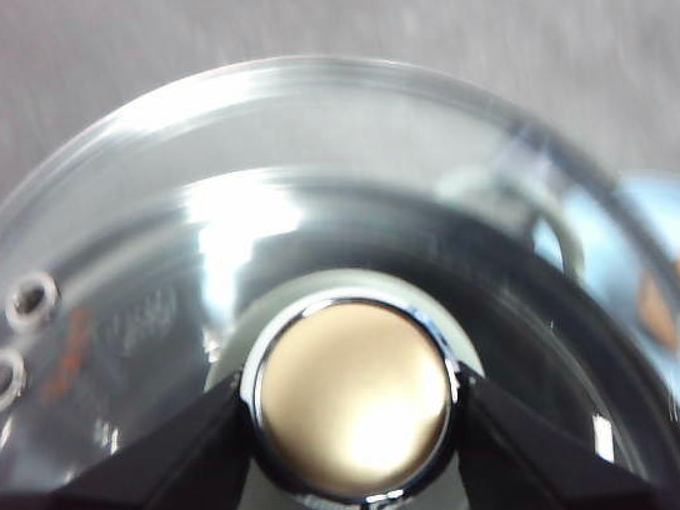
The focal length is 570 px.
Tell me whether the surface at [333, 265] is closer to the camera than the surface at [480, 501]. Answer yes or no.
No
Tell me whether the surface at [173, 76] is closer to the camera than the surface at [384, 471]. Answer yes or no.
No
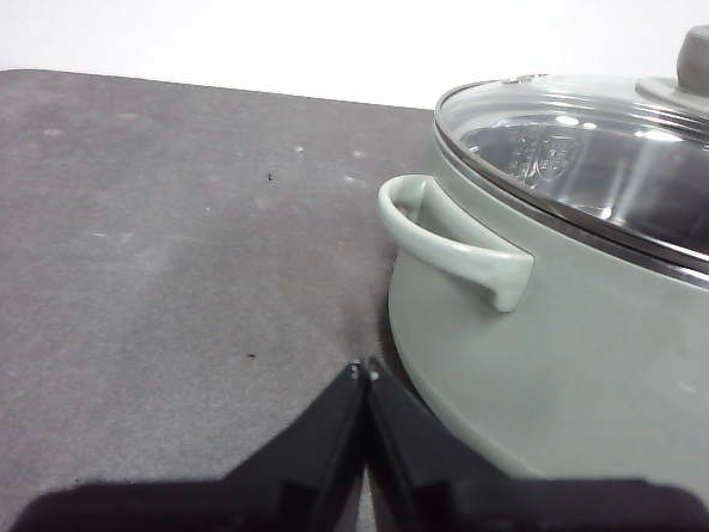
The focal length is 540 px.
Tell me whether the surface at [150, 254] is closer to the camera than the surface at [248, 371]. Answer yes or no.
No
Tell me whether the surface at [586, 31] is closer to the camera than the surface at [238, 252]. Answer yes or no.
No
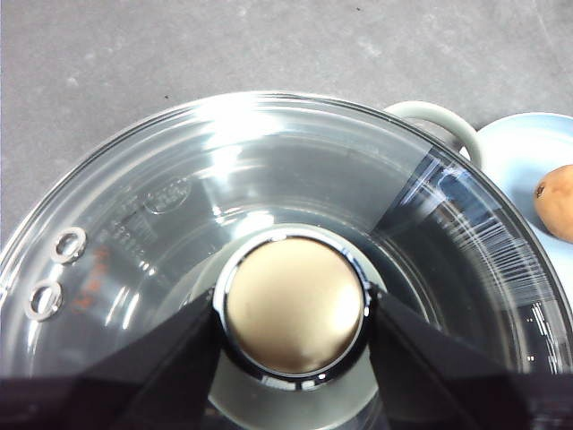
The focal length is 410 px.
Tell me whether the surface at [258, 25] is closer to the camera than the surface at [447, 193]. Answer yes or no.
No
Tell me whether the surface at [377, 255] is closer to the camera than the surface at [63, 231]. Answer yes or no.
No
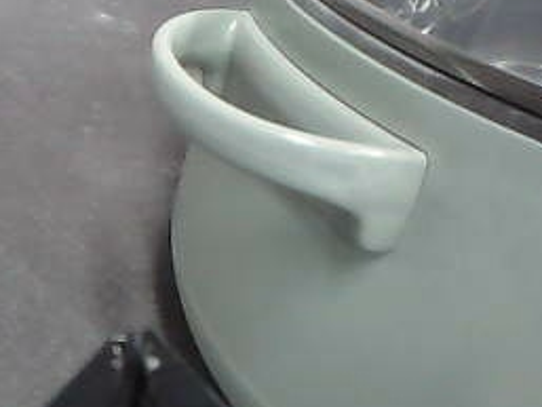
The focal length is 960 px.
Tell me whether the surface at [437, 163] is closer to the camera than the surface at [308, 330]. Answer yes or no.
Yes
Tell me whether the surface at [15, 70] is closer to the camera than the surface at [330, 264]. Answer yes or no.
No
